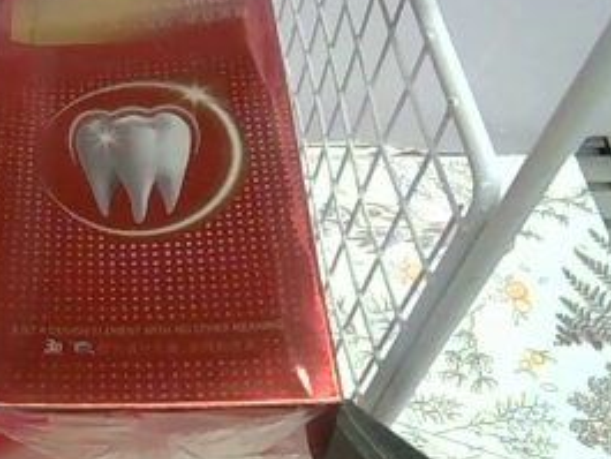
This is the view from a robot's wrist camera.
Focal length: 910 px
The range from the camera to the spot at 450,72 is 5.3 in.
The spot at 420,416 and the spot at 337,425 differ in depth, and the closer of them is the spot at 337,425.
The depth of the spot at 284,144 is 6.2 in.
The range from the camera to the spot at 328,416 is 5.3 in.
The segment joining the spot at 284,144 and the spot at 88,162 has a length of 1.3 in.
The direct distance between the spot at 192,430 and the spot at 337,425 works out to 0.9 in.
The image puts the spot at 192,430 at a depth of 5.1 in.
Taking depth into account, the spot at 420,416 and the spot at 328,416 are 13.7 in apart.
